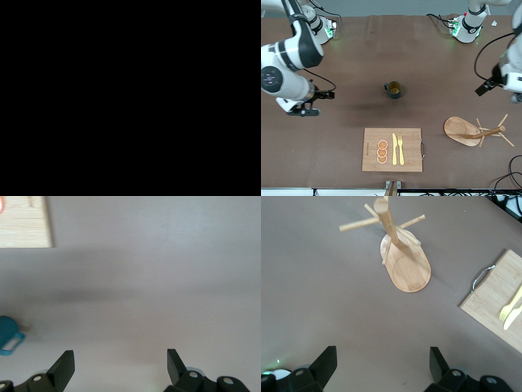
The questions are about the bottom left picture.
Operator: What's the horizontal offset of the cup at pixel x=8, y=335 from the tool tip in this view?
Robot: Probably 30.6 cm left.
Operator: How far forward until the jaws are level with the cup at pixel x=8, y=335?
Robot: The cup at pixel x=8, y=335: 23.7 cm.
